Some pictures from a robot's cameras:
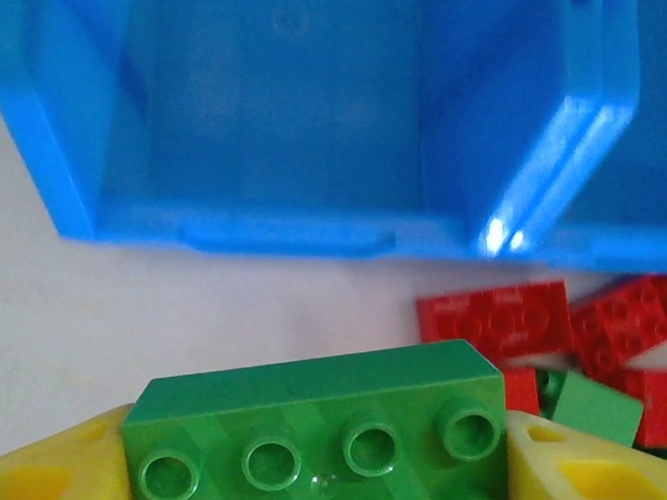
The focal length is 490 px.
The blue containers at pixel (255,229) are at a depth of 6.6 inches.
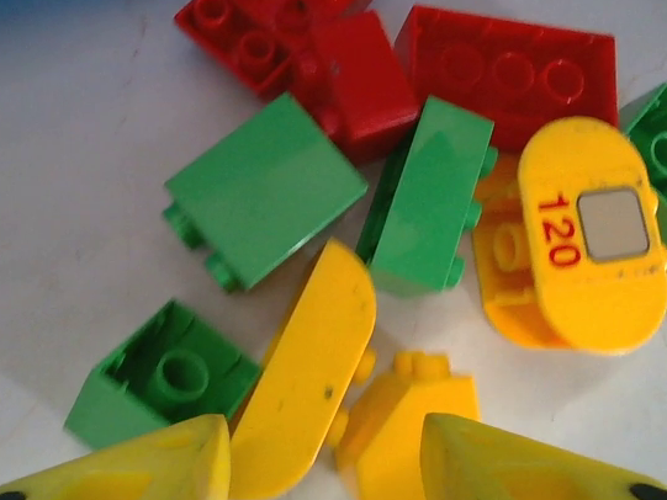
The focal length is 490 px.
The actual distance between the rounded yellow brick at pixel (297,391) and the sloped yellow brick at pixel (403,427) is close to 1.0 inches.
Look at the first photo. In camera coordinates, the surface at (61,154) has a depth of 5.1 inches.
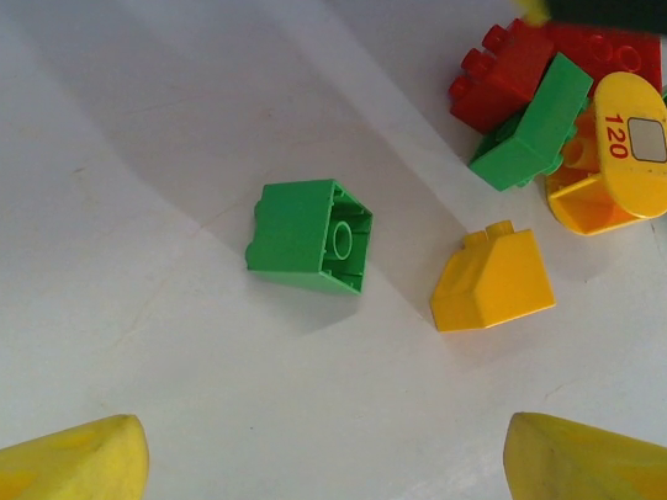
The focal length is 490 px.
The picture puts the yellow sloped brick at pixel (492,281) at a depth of 6.6 inches.
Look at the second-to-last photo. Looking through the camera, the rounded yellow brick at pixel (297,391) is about 4.3 inches away.
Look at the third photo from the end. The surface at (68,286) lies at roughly 8.1 inches from the camera.
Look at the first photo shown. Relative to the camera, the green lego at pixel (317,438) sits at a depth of 3.0 inches.
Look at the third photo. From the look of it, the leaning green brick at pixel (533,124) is 7.3 inches from the camera.
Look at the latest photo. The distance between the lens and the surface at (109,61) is 6.9 inches.
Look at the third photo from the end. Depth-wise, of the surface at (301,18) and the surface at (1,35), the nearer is the surface at (1,35).
